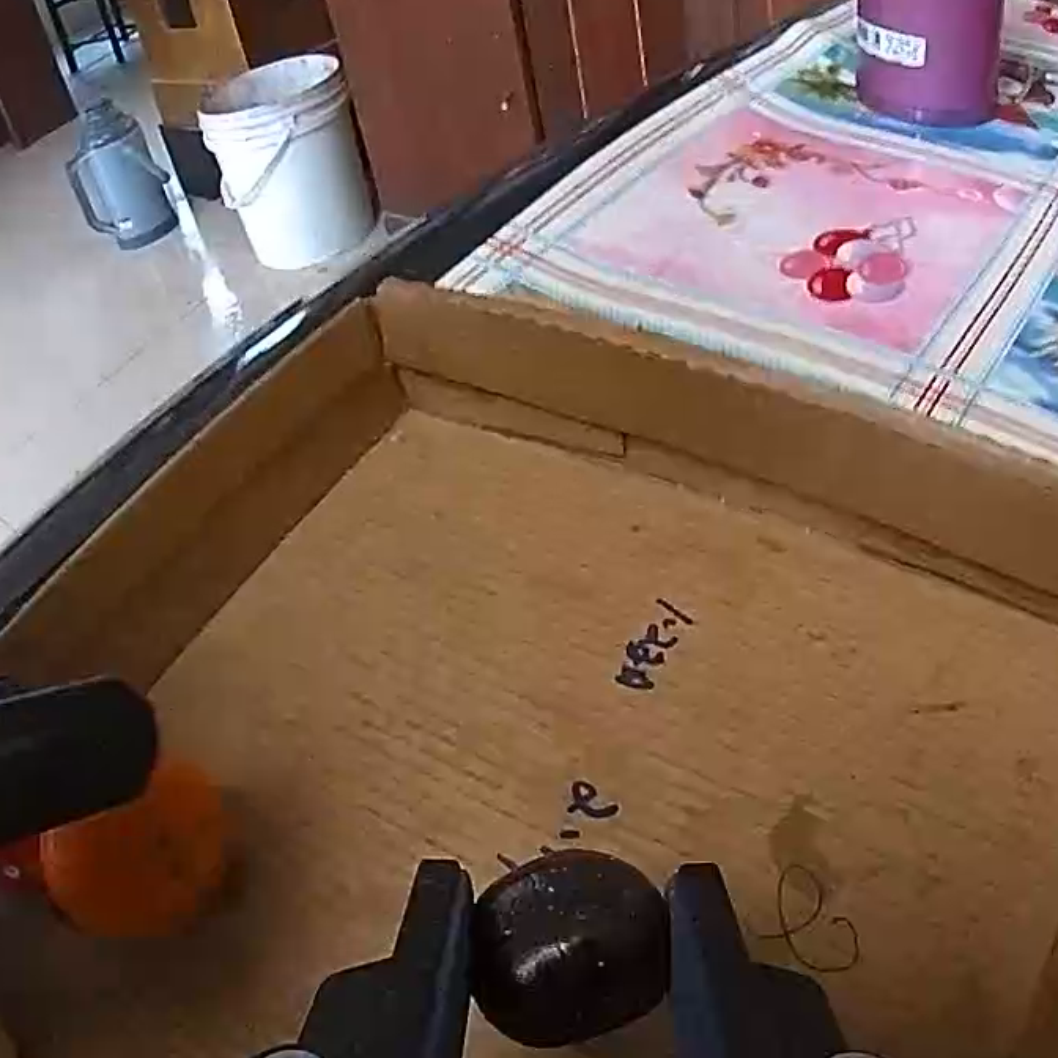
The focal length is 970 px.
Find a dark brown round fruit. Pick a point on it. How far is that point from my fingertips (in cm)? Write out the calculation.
Where the fingertips would meet: pixel (565, 905), depth ≈ 12.9 cm
Dark brown round fruit: pixel (569, 940), depth ≈ 11.1 cm
Ahead = object depth − fingertip depth = 11.1 − 12.9 = -1.8 cm
Right of the fingertips ≈ 0.0 cm
Down from the fingertips ≈ -0.1 cm
Distance = √(ahead² + right² + down²) = √((-1.8)² + 0.0² + (-0.1)²) = 1.8 cm
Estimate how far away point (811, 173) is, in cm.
32.0
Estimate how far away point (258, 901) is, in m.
0.172
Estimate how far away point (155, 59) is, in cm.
180.8
